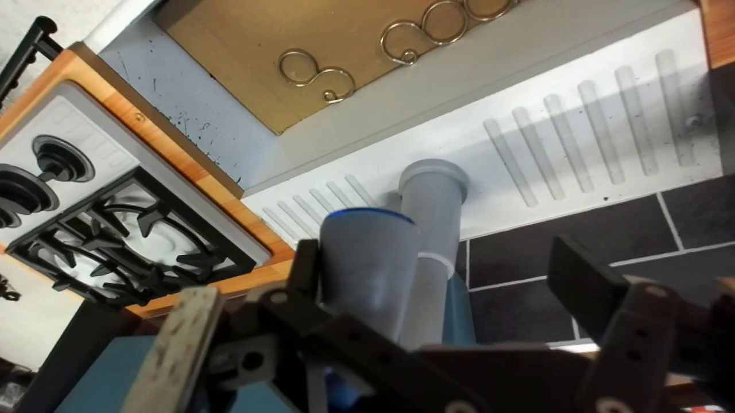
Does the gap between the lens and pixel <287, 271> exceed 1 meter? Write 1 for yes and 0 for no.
0
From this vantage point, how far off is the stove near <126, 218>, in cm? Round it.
41 centimeters
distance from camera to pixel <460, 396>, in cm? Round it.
7 centimeters
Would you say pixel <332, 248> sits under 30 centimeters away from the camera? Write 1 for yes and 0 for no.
1
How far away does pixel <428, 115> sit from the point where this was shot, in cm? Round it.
27 centimeters
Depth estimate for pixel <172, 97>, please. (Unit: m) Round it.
0.37 meters
